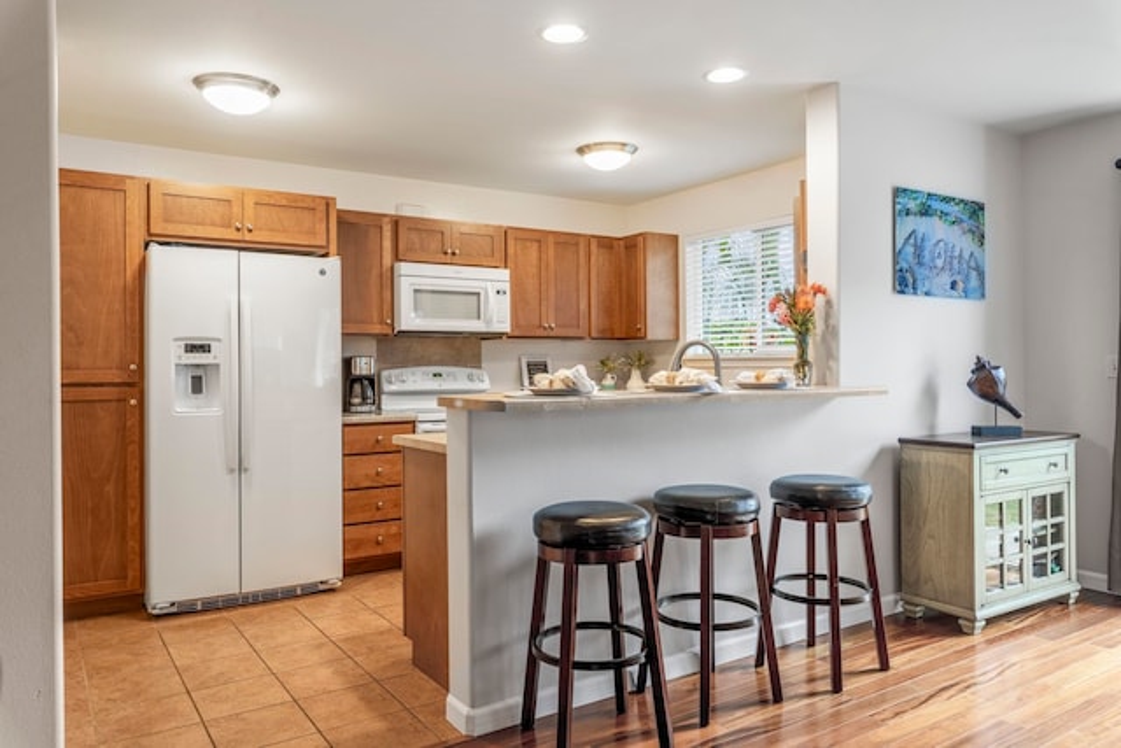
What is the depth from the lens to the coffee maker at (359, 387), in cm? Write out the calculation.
Edge pixels: (359, 354), (360, 413)
Physical size across the line of sight ~ 37.0 cm
Apparent size = sqrt((360 - 359)**2 + (413 - 354)**2) = 59 px
Focal length ~ 780 px
Depth = focal length * physical size / apparent size = 780 * 37.0 / 59 = 489.2 cm
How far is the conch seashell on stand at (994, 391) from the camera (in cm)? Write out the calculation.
Edge pixels: (966, 383), (1022, 414)
Physical size across the line of sight ~ 30.7 cm
Apparent size = sqrt((1022 - 966)**2 + (414 - 383)**2) = 64 px
Depth = focal length * physical size / apparent size = 780 * 30.7 / 64 = 374.2 cm
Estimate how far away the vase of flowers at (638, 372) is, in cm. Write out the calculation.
Edge pixels: (637, 349), (640, 389)
Physical size across the line of sight ~ 31.0 cm
Apparent size = sqrt((640 - 637)**2 + (389 - 349)**2) = 40 px
Depth = focal length * physical size / apparent size = 780 * 31.0 / 40 = 604.5 cm
